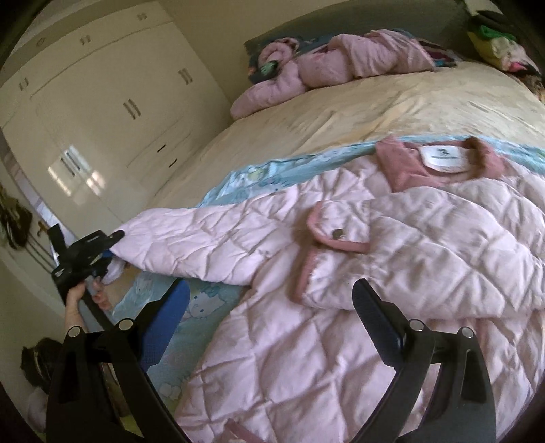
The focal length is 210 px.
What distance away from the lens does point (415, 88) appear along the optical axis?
54.0cm

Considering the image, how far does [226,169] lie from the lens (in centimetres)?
75.5

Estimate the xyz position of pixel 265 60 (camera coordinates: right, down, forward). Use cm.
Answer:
(-3.8, -112.9, 112.4)

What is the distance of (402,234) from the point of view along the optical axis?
0.182 meters

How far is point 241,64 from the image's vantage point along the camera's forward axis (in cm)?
184.1

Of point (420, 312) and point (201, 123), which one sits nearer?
point (420, 312)

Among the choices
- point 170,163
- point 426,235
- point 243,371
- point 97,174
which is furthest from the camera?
point 170,163

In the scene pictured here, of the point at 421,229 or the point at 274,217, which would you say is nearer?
the point at 421,229

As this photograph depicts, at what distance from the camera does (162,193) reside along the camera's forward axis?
3.389 feet

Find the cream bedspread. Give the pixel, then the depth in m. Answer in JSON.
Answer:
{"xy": [392, 106], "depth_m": 0.515}

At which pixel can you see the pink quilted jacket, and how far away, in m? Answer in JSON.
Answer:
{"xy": [392, 273], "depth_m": 0.166}

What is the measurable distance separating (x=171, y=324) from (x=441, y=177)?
37.1 cm

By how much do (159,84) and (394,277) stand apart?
8.116 ft

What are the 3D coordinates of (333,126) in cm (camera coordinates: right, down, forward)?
(19.7, -30.9, 58.9)

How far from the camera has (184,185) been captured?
2.910ft

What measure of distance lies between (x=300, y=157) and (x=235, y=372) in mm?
494

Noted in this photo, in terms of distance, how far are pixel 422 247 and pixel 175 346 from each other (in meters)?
0.389

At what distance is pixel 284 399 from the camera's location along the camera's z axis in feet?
0.504

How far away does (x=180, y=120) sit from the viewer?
1904mm
